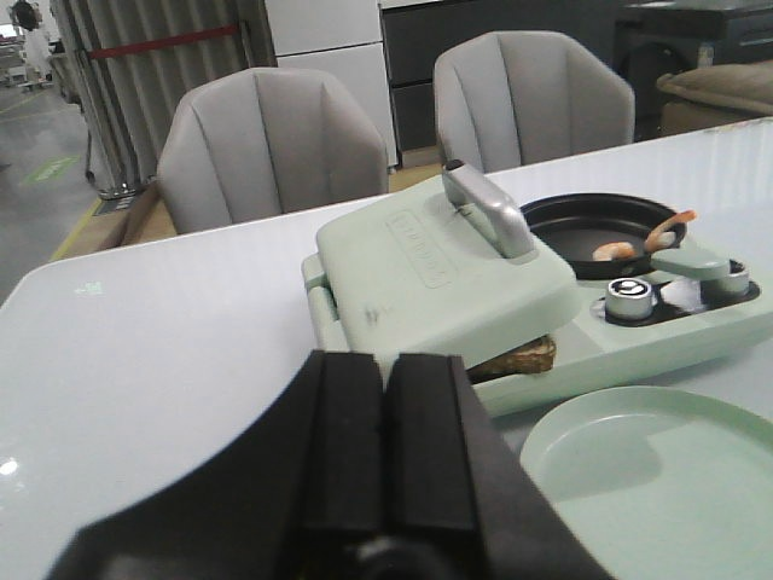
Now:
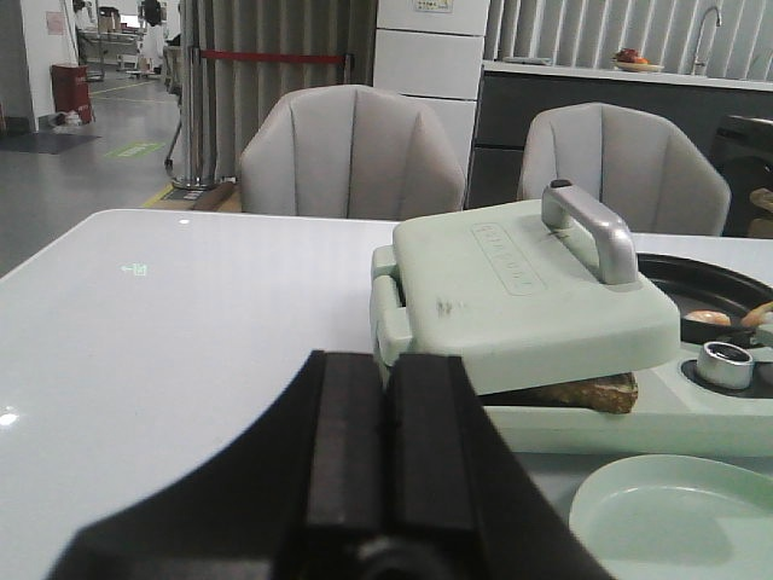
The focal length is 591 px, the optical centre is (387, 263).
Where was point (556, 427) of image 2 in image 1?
[492, 397]
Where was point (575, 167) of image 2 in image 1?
[485, 101]
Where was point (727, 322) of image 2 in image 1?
[630, 250]
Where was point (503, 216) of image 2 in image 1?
[412, 201]
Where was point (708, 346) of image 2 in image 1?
[611, 285]
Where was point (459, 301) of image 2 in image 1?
[384, 306]
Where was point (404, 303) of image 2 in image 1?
[338, 316]
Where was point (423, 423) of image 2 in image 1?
on the gripper
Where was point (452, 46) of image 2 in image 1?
out of view
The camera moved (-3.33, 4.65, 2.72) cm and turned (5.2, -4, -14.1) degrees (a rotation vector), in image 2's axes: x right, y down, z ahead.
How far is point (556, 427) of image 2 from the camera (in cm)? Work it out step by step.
In image 1: (492, 397)
Lens distortion: small
Corrected for the turn = (492, 397) rotated by (-5.2, 4, 14.1) degrees = (494, 484)
Shift in x = 494 − 556 = -62 px
Pixels from centre = 494 − 387 = 107 px
Depth = (focal length × move right − pixels from centre × move ahead) ÷ shift = (591 × (-3.33) − 107 × 2.72) ÷ (-62) = (-1968.03 − 291.04) ÷ (-62) = -2259.07 ÷ (-62) = 36.4 cm
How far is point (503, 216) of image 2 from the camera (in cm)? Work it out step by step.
In image 1: (412, 201)
Lens distortion: small
Corrected for the turn = (412, 201) rotated by (-5.2, 4, 14.1) degrees = (461, 267)
Shift in y = 267 − 216 = 51 px
Pixels from centre = 267 − 263 = 4 px
Depth = (focal length × move down − pixels from centre × move ahead) ÷ shift = (591 × 4.65 − 4 × 2.72) ÷ 51 = (2748.15 − 10.88) ÷ 51 = 2737.27 ÷ 51 = 53.7 cm
